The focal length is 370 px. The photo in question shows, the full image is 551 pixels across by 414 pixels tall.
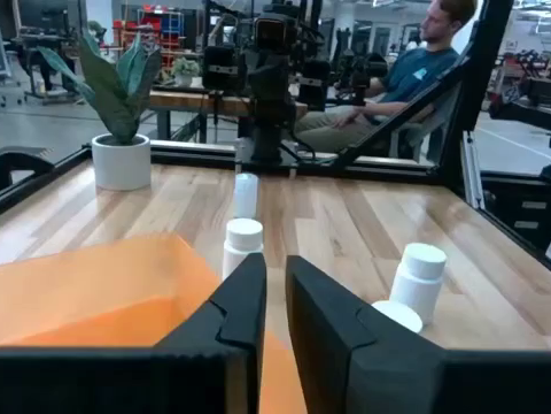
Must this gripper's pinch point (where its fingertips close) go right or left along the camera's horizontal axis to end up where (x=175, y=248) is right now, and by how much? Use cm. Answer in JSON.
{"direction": "left", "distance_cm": 9.2}

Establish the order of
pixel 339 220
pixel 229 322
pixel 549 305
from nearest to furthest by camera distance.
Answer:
pixel 229 322, pixel 549 305, pixel 339 220

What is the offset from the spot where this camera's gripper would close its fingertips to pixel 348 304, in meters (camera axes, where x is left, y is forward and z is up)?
(-0.013, -0.035, 0.001)

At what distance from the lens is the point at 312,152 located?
755 millimetres

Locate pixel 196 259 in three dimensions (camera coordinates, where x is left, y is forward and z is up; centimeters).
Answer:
(6.2, 28.9, -4.1)

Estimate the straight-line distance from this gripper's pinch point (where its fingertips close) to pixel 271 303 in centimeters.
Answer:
26.2

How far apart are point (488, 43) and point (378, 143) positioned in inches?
9.14

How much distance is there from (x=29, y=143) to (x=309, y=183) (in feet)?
10.979

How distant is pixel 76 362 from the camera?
0.110ft

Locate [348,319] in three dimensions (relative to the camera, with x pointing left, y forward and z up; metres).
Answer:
(-0.013, 0.069, -0.021)

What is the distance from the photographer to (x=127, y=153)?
551mm

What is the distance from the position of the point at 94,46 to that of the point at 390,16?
129.63 inches

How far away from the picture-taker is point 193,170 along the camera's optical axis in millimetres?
675

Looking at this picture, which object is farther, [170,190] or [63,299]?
[170,190]

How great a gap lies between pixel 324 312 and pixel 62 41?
499.9cm

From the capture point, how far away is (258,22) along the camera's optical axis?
491 mm

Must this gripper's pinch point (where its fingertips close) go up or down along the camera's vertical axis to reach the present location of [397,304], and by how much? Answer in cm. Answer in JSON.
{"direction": "down", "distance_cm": 6.2}

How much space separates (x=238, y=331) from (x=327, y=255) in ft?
1.320

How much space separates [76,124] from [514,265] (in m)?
4.127

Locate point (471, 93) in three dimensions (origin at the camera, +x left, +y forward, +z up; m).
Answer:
(-0.329, 0.654, 0.191)

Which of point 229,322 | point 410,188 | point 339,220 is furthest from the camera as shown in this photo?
point 410,188

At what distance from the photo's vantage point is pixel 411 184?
71.8cm

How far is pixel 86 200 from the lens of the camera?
0.522m

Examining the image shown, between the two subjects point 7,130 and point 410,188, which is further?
point 7,130

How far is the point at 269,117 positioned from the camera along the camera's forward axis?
64.4 cm

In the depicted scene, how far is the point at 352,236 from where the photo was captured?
1.667 feet

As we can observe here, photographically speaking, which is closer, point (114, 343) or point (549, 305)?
point (114, 343)
